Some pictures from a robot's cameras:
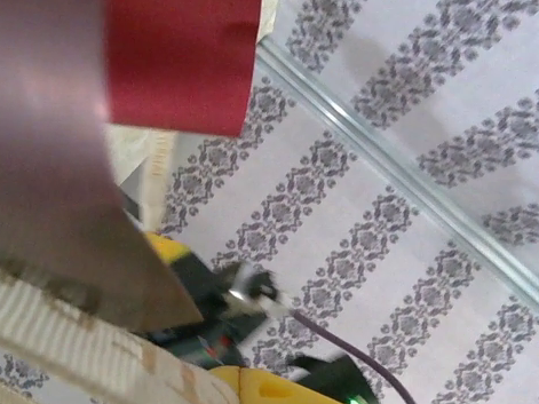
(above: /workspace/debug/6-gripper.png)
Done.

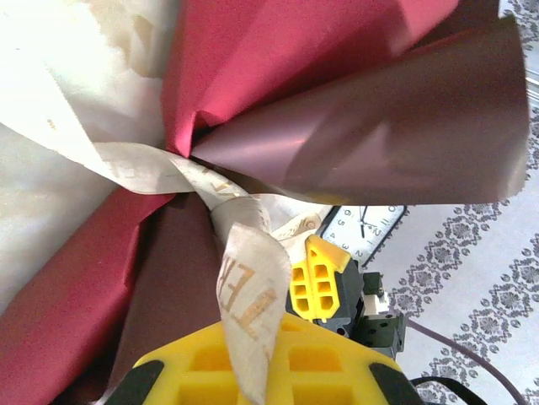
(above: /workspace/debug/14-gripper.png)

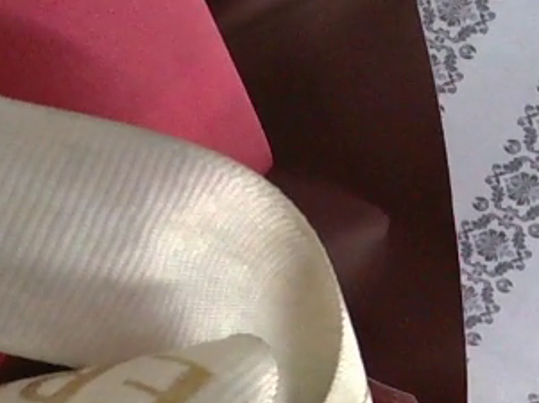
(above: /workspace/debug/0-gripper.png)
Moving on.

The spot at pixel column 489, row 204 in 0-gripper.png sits 26.8 in from the camera.
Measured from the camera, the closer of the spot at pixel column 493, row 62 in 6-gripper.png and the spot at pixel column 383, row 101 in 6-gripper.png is the spot at pixel column 493, row 62 in 6-gripper.png.
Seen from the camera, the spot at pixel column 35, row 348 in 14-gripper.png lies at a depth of 5.9 in.
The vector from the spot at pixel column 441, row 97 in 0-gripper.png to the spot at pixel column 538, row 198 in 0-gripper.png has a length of 5.1 in.
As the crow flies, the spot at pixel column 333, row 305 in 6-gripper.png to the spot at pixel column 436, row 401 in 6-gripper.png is 8.7 in.
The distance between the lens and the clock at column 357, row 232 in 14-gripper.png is 22.8 in.
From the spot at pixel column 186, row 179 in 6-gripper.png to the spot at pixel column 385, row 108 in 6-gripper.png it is 12.3 in.
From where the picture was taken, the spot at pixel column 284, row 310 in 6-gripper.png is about 15.0 in away.
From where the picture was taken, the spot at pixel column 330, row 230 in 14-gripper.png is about 23.5 in away.
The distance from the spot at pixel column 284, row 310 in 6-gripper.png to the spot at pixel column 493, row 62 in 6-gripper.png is 13.4 in.
